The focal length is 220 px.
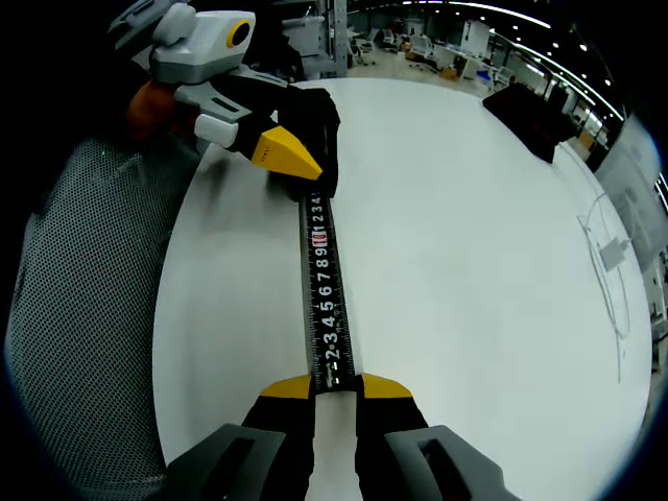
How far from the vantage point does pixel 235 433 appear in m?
0.05

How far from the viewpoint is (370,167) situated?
0.20m

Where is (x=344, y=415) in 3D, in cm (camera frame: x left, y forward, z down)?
(-0.5, 11.4, 9.4)

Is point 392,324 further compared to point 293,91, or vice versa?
point 293,91

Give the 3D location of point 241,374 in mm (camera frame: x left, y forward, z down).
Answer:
(64, 126, 74)

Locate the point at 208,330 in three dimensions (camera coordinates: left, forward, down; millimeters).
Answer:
(96, 139, 49)

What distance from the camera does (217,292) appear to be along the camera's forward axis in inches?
5.98

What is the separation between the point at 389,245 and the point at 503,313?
109 millimetres

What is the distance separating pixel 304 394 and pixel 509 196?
0.881 feet

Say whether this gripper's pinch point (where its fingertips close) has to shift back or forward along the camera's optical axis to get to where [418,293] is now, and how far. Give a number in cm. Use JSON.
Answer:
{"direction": "forward", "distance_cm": 2.1}

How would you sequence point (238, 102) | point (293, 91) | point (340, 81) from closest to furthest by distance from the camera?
point (238, 102)
point (293, 91)
point (340, 81)

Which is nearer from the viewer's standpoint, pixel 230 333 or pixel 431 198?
pixel 230 333

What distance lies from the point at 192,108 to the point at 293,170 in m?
0.10

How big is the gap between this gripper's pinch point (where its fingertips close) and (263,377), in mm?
53

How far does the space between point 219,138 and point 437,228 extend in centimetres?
18.6

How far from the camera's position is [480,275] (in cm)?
15.0

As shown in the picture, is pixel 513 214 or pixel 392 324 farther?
pixel 513 214

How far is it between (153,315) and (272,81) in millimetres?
259

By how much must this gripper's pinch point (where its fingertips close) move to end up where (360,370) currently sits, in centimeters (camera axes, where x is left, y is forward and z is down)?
(-1.1, 0.2, 0.4)

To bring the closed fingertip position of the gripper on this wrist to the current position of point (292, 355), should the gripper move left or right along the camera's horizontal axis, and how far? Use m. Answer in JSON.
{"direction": "left", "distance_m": 0.032}

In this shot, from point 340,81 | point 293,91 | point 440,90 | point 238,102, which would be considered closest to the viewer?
point 238,102

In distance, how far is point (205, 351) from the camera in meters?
0.13

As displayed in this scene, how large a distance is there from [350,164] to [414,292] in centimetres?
13.9

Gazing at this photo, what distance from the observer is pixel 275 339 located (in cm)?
13.7

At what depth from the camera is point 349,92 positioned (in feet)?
1.04

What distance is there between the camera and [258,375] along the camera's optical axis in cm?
12.6

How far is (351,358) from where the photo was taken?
0.362 feet
